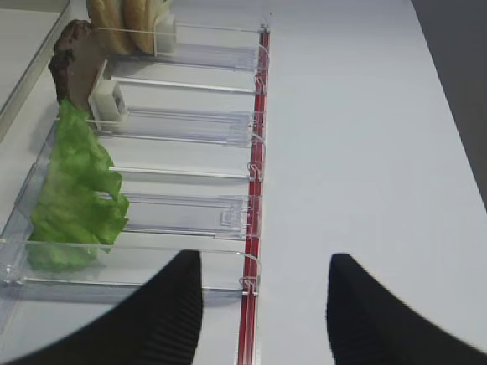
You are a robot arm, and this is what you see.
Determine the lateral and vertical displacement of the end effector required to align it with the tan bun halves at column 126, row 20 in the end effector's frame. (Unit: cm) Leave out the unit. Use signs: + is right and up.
-13.5, 7.2
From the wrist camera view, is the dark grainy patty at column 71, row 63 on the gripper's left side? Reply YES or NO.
YES
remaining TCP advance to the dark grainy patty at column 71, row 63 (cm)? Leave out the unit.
21.9
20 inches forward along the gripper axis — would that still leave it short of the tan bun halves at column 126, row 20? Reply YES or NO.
NO
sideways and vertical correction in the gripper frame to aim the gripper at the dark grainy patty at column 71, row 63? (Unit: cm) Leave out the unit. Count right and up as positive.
-14.7, 4.2
